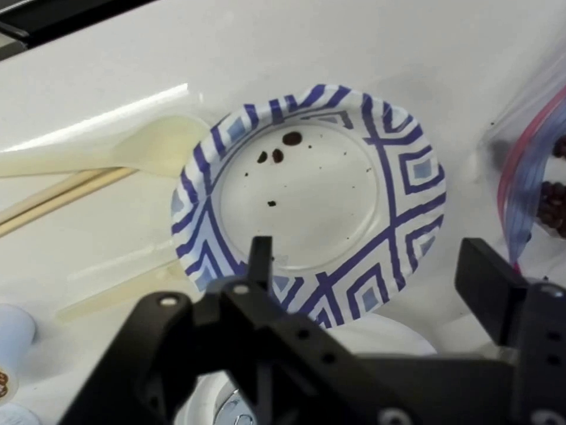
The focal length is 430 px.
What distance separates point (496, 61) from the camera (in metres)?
0.241

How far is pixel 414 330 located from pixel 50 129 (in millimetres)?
281

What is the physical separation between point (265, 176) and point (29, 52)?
0.441ft

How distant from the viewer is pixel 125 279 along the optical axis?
279 mm

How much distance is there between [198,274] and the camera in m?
0.238

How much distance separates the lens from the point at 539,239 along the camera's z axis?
0.303 metres

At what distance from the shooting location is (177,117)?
0.229 meters

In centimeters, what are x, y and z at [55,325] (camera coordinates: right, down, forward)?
(-15.1, 7.5, 28.9)

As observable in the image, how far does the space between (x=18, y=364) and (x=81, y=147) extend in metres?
0.134

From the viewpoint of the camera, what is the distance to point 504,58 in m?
0.241

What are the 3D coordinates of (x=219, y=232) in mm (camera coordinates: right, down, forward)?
(-38, 12, 257)

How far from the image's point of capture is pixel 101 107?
0.229m

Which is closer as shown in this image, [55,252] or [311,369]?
[311,369]

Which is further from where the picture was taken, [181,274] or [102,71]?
[181,274]

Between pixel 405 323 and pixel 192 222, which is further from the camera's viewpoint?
pixel 405 323

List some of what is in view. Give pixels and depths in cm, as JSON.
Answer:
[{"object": "paper plate", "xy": [314, 226], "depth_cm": 27.6}]

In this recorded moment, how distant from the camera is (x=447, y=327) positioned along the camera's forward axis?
335 millimetres

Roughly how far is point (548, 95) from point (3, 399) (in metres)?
0.364
